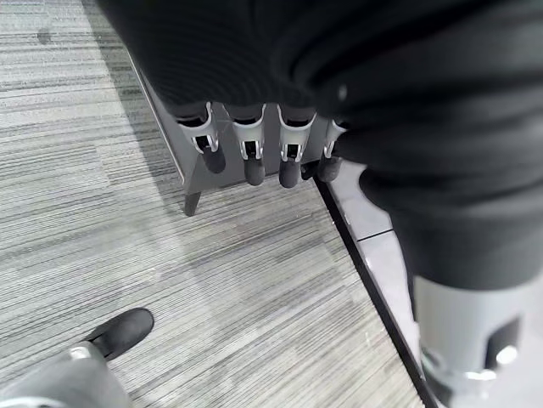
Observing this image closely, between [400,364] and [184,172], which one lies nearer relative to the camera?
[184,172]

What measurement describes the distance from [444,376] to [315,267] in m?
0.67

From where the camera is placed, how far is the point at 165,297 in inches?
22.69

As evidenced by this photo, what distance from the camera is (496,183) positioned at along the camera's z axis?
0.05m

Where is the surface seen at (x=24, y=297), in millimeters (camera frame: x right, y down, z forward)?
(-463, 140, 483)

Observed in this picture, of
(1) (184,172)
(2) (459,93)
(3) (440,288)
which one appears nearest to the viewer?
(2) (459,93)

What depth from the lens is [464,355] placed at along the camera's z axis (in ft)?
0.26

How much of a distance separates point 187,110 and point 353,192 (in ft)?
2.27

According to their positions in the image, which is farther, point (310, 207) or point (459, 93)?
point (310, 207)

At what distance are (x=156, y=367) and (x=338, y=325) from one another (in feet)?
1.48

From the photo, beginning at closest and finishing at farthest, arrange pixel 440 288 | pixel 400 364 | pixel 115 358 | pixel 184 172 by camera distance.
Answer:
pixel 440 288 < pixel 184 172 < pixel 115 358 < pixel 400 364

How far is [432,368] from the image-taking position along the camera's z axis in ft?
0.31

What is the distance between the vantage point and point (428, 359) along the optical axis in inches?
3.65

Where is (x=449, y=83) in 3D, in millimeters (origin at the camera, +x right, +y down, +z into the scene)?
(29, -23, 45)

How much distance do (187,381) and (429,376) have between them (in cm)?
58.3

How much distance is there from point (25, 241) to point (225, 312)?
41.4 cm

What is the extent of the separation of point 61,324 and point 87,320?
4.1cm

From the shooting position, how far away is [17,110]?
1.804 ft

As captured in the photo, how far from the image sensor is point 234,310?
627mm

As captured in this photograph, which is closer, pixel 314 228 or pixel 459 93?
pixel 459 93

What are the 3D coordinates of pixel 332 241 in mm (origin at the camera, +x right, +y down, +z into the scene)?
(164, 64, 799)

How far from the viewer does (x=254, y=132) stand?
0.14 metres

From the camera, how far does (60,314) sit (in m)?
0.50
